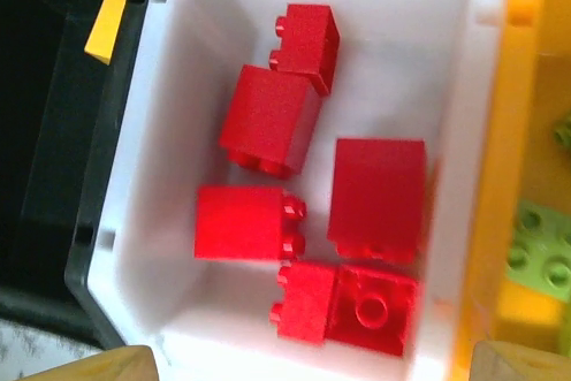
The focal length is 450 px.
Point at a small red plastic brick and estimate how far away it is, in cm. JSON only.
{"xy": [244, 221], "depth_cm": 18.9}
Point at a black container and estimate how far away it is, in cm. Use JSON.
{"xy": [24, 98], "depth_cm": 24.3}
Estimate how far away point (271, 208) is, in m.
0.188
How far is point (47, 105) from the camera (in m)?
0.257
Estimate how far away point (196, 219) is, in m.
0.197
